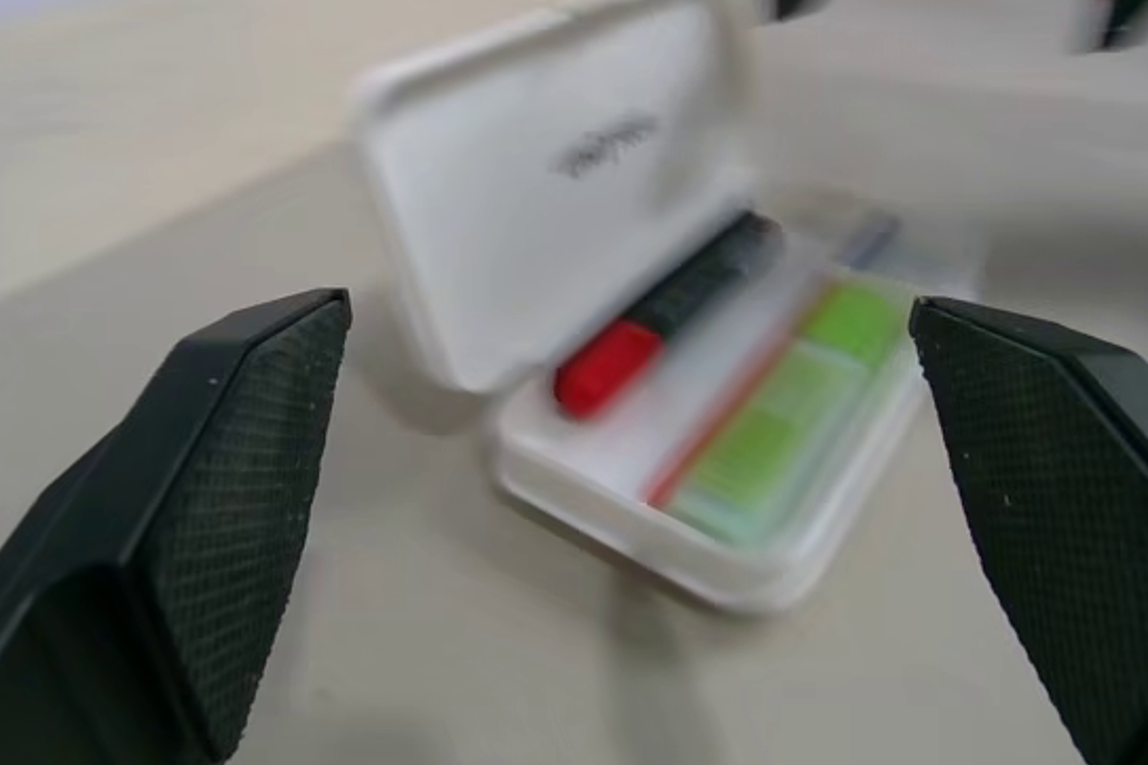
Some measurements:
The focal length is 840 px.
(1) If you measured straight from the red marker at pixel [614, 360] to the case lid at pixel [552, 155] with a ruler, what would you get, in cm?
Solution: 6.0 cm.
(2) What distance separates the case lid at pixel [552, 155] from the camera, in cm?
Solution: 23.5 cm.
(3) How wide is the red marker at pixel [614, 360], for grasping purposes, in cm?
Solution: 1.6 cm.
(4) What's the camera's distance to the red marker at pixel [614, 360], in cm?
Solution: 23.3 cm.
